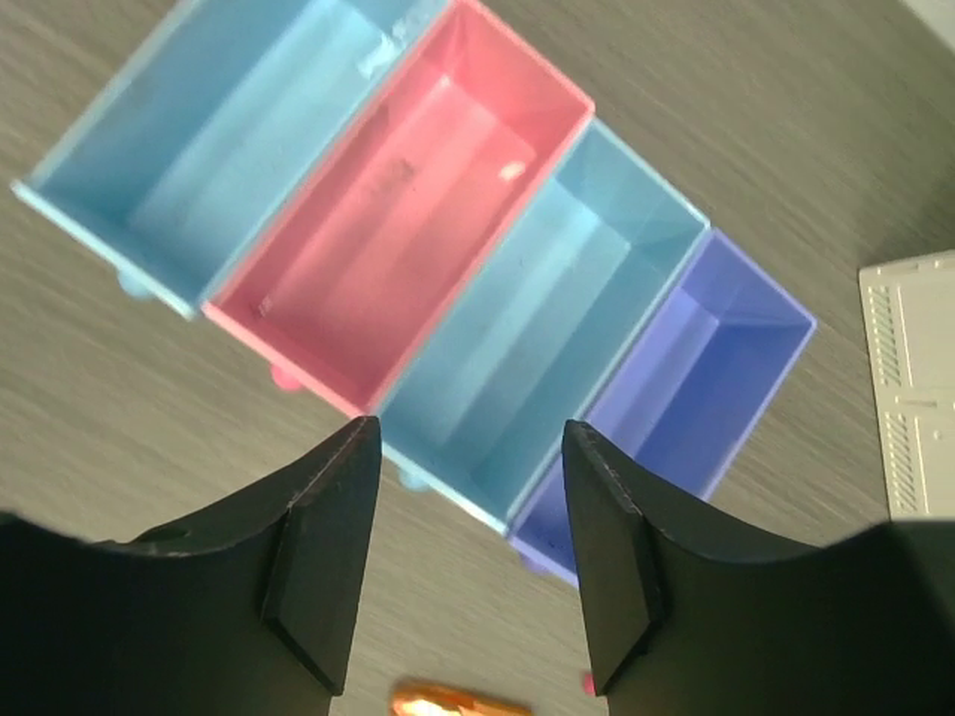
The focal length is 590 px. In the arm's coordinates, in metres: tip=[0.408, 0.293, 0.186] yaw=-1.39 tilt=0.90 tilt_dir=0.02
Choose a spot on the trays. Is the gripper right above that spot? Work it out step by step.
Trays: pixel (403, 194)
Spot straight below the gripper: (412, 394)
Error right in the picture ≈ -0.005 m
Error up in the picture ≈ 0.104 m
Picture right, in the arm's axes = (cos(yaw), sin(yaw)) = (cos(-1.39), sin(-1.39)) = (0.180, -0.984)
Picture up, in the arm's axes = (-sin(yaw), cos(yaw)) = (0.984, 0.180)
Move = error right × picture right + error up × picture up = -0.005 × (0.180, -0.984) + 0.104 × (0.984, 0.180) = (0.101, 0.024) m
New position = tip + move = (0.408, 0.293) + (0.101, 0.024) = (0.509, 0.317) m
Distance to move = √(0.101² + 0.024²) = 0.104 m
Lined up (within 0.02 m)? 0.104 ≥ 0.02, so no
